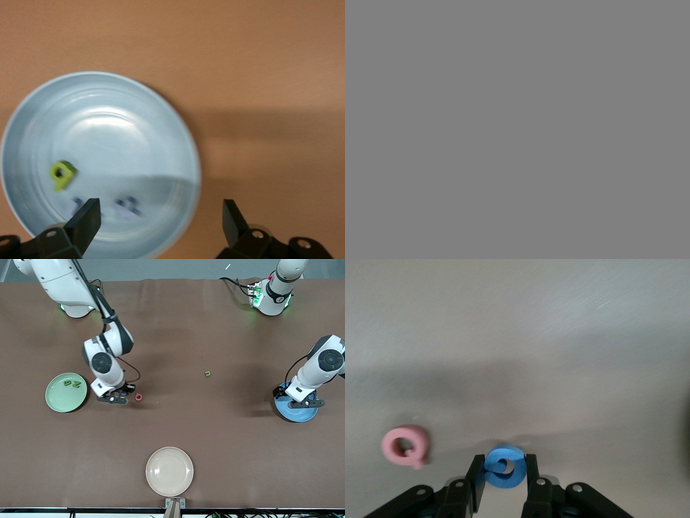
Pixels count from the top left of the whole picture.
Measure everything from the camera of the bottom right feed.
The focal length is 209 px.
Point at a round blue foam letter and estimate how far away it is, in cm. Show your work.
Pixel: (505, 466)
Edge pixels: (505, 444), (505, 488)
Size in pixels = 488 - 444 = 44 px
Real size ~ 3.2 cm
Distance = focal length * real size / size in pixels = 209 * 3.2 / 44 = 15.2 cm
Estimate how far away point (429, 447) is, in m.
0.18
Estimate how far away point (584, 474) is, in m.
0.18
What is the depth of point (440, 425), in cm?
17.2
